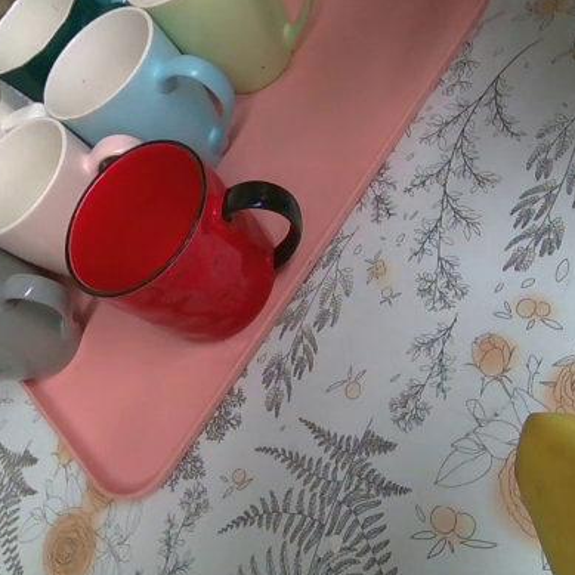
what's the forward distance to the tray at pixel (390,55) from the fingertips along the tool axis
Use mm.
300 mm
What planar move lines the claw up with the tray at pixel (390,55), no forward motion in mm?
Right: 105 mm, up: 15 mm
